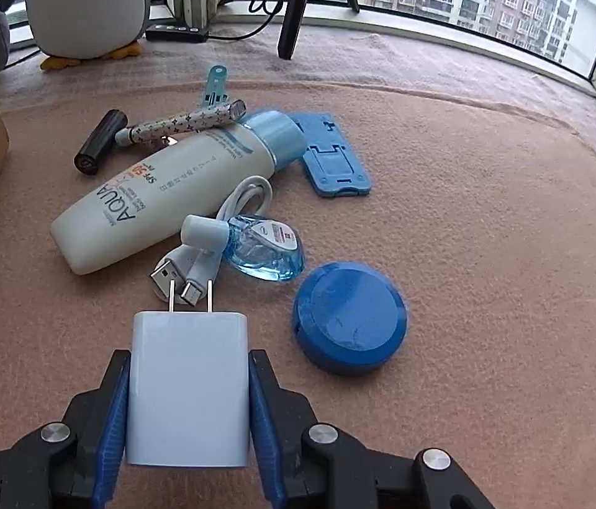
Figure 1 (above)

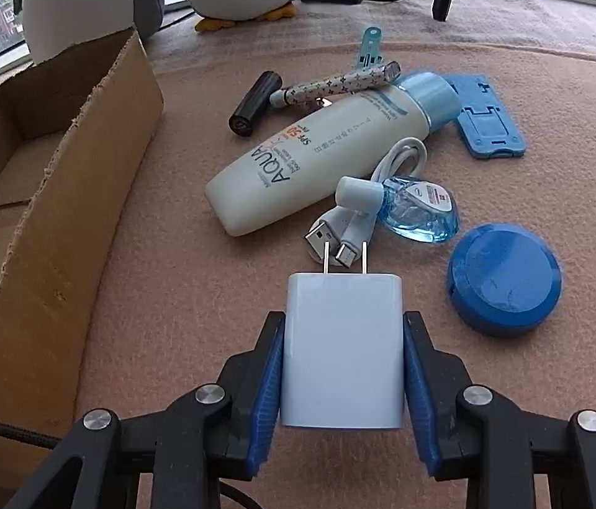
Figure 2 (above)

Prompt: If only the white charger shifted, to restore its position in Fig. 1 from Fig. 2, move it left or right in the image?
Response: Left

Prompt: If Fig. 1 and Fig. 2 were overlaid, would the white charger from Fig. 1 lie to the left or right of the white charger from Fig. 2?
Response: Left

